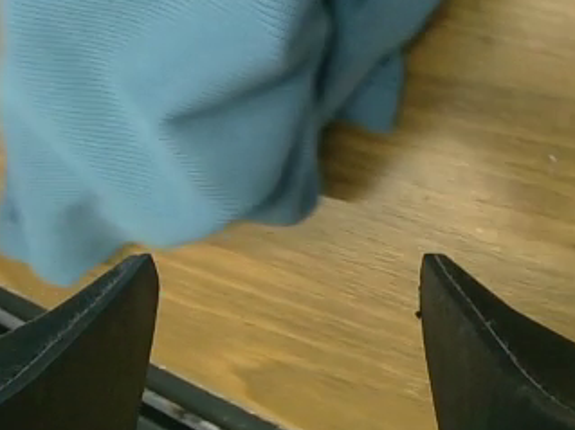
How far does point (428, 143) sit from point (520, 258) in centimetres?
4.4

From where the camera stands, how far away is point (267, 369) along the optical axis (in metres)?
0.272

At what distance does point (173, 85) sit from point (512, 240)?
0.107 metres

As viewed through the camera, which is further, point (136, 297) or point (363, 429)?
point (363, 429)

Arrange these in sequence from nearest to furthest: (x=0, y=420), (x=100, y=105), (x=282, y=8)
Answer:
(x=0, y=420) < (x=282, y=8) < (x=100, y=105)

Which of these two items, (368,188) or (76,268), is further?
(76,268)

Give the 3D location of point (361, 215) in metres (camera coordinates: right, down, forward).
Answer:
(0.025, 0.000, 0.234)

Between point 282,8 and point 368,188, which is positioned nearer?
point 282,8

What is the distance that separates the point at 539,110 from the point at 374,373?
4.17 inches

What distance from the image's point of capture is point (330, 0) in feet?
0.579

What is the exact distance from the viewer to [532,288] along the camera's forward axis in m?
0.207

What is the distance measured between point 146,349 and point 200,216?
0.058m

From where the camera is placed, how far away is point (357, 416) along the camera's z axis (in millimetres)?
253

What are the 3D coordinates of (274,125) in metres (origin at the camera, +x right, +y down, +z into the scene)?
(-0.003, -0.023, 0.182)

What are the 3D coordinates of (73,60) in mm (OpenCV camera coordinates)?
(-56, -41, 185)

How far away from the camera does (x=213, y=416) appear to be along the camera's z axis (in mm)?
300

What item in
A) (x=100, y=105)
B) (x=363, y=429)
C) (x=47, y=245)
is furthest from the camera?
(x=47, y=245)

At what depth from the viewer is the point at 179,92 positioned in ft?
0.565

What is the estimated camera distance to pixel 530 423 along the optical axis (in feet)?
0.239

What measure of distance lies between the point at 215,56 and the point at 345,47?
3.8cm

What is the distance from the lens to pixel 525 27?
191mm

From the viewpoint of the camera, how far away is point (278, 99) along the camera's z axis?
178mm

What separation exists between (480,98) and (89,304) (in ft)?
0.435
